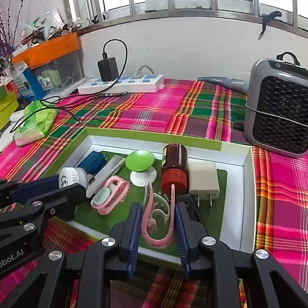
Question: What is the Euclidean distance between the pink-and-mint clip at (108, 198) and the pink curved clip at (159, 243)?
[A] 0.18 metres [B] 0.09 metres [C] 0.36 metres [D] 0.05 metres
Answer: B

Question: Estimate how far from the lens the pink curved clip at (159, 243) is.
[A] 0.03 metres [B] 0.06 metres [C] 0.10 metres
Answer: C

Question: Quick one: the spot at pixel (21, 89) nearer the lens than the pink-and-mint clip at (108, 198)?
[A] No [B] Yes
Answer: A

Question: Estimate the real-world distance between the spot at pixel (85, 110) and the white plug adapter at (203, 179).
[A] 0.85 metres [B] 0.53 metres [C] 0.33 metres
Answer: C

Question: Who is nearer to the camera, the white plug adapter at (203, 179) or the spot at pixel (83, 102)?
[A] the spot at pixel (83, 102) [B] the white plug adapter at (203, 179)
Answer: B

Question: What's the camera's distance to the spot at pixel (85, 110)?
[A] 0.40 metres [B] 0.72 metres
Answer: A

